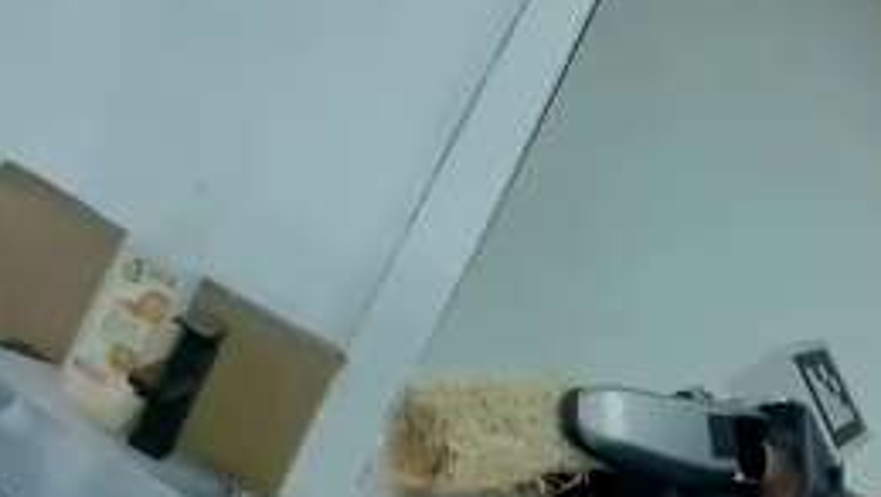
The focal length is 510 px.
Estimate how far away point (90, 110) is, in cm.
67.8
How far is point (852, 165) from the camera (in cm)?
108.6
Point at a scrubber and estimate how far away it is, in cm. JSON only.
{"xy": [471, 434], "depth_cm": 17.1}
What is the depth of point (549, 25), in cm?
75.7
